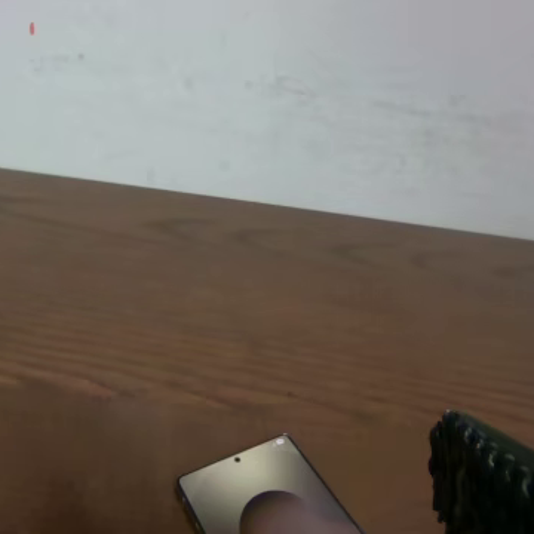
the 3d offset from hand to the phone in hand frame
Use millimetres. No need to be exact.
26 millimeters right / 152 millimeters down / 108 millimeters forward

